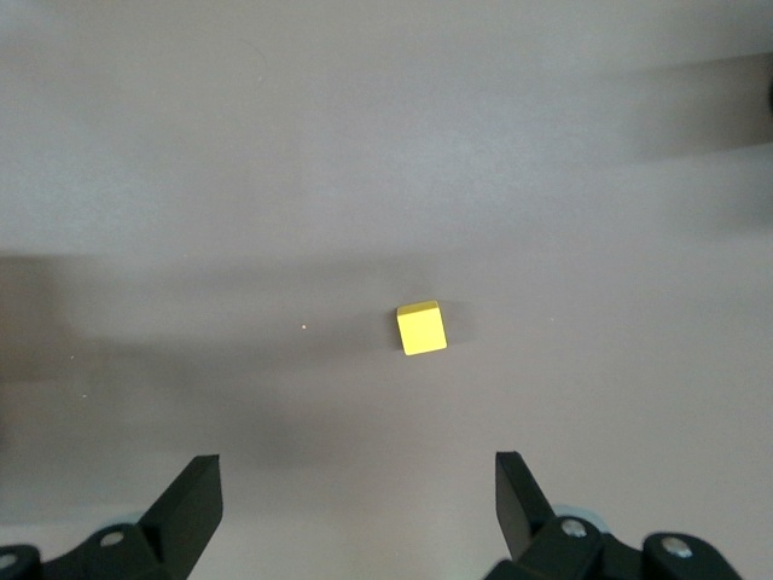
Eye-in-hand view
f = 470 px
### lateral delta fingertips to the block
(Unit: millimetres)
Right 49 millimetres.

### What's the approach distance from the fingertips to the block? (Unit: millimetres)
380 millimetres.

